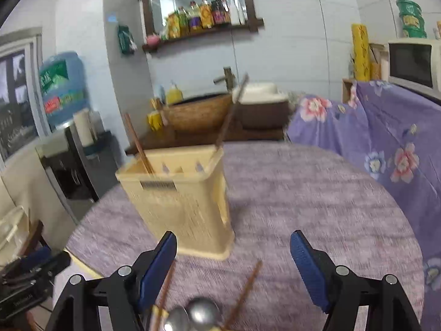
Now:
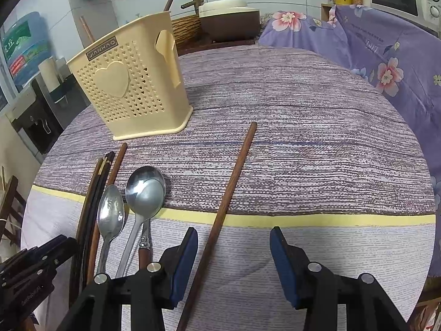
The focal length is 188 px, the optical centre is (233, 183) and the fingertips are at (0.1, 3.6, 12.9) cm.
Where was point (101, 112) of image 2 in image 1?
[149, 226]
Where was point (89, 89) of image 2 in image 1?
[139, 207]
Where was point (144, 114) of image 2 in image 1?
[193, 240]
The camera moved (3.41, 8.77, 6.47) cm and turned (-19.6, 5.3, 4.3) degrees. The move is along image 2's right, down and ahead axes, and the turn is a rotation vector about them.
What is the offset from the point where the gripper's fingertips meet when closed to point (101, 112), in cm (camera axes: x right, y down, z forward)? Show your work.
Same point in image 1: (149, 226)
Lens distortion: too large to triangulate
Estimated depth ≈ 20.7 cm
Right of the camera ≈ -19.2 cm
Down from the camera ≈ -10.4 cm
From the fingertips = (right, down, depth) − fingertips = (-19.2, -10.4, 20.7) − (0.1, 3.6, 12.9) = (-19.3, -14.0, 7.8) cm
Between the fingers? no
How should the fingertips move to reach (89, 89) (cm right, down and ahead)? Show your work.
Same point in image 1: (139, 207)
Lens distortion: too large to triangulate
Estimated depth ≈ 17.0 cm
Right of the camera ≈ -19.2 cm
Down from the camera ≈ -12.5 cm
From the fingertips = (right, down, depth) − fingertips = (-19.2, -12.5, 17.0) − (0.1, 3.6, 12.9) = (-19.3, -16.1, 4.1) cm
Between the fingers? no
